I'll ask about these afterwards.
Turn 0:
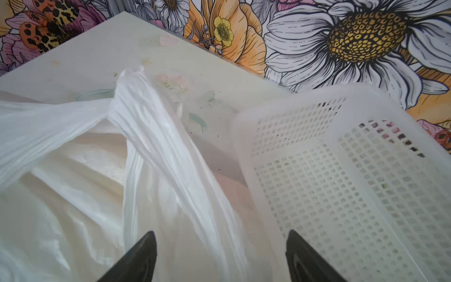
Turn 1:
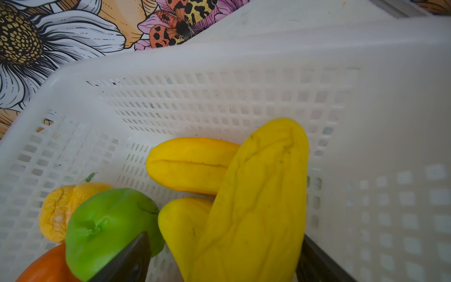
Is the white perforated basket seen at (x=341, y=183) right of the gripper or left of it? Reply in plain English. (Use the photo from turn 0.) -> With the gripper as reference, the white perforated basket seen at (x=341, y=183) sits to the right.
